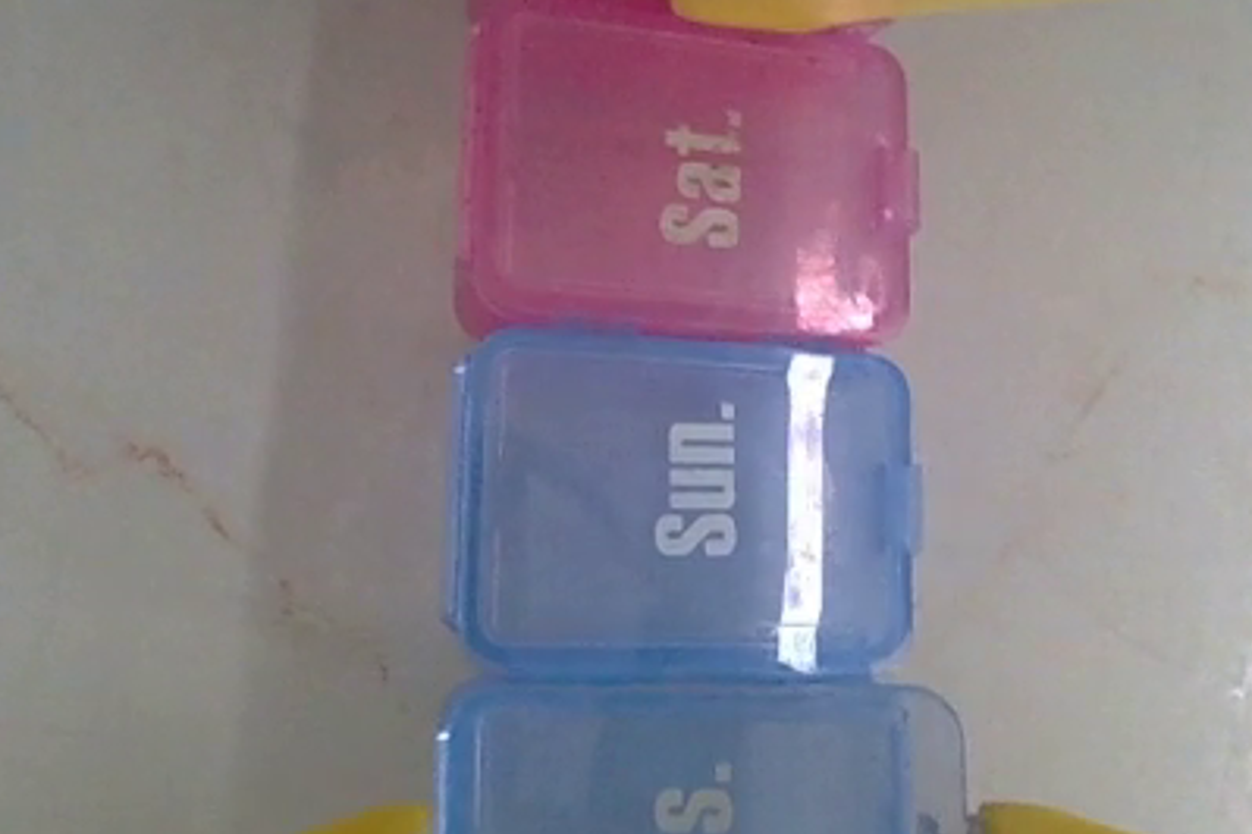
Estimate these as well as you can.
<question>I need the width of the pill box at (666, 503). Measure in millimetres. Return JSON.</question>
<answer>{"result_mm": 28}</answer>
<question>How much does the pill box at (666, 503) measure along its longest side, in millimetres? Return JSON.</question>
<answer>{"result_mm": 40}</answer>
